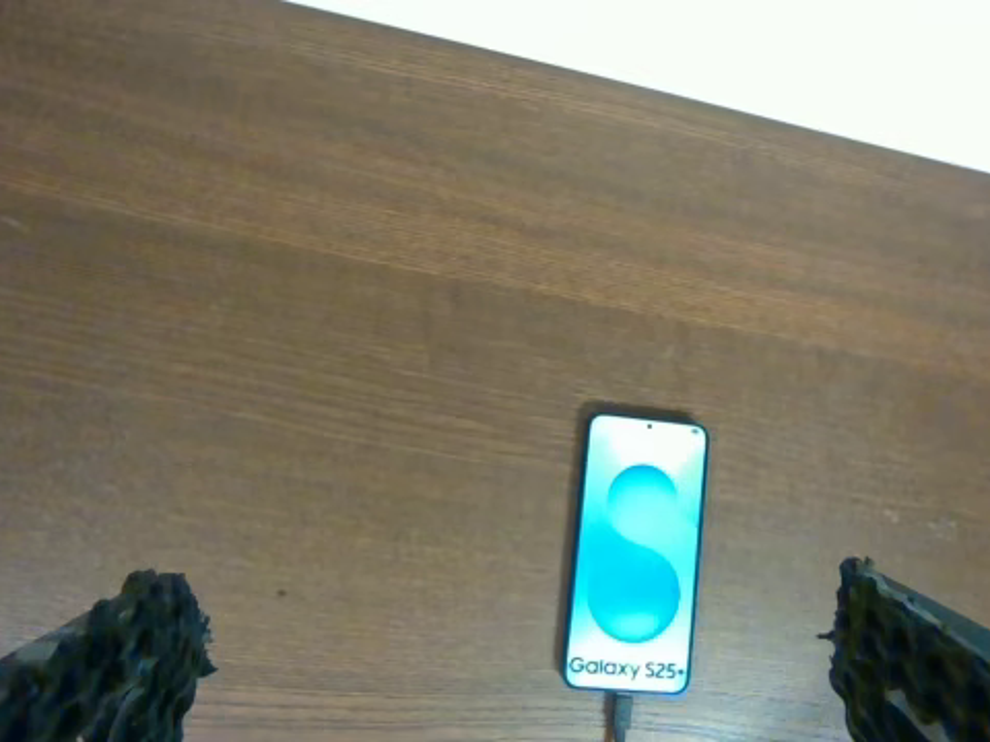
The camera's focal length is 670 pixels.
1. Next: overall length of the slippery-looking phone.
6.2 inches
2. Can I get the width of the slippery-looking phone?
2.9 inches
